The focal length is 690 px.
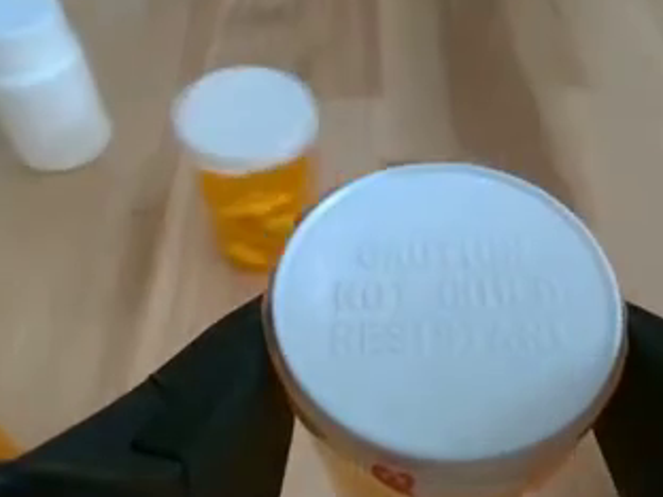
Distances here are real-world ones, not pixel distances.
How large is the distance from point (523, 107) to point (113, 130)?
19.0 cm

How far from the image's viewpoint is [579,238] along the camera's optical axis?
0.307 ft

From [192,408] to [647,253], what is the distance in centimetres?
23.9

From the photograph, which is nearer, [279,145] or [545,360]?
[545,360]

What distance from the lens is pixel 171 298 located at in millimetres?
262

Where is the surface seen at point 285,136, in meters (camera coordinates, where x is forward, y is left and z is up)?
(0.220, 0.014, 0.036)

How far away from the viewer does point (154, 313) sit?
0.849 feet

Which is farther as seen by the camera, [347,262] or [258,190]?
[258,190]

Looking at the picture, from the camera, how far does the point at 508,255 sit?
9.3cm

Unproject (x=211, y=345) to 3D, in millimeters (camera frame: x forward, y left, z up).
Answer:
(87, 15, -12)

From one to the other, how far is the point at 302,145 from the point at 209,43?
0.523ft

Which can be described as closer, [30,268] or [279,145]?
[279,145]

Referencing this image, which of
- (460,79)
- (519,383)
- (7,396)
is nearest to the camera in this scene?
(519,383)

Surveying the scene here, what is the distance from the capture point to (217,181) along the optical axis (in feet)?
0.75

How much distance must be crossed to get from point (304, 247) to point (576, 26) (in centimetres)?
31.7

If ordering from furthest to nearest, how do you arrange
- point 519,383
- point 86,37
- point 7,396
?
point 86,37 → point 7,396 → point 519,383

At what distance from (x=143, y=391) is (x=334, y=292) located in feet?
0.09

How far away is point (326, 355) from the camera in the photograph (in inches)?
3.41

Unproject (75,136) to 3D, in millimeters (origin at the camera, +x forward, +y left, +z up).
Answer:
(294, 106, 47)

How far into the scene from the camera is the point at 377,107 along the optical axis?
1.055ft

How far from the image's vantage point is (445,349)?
86mm

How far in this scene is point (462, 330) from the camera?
0.288 feet

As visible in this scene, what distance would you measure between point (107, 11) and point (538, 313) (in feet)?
1.15
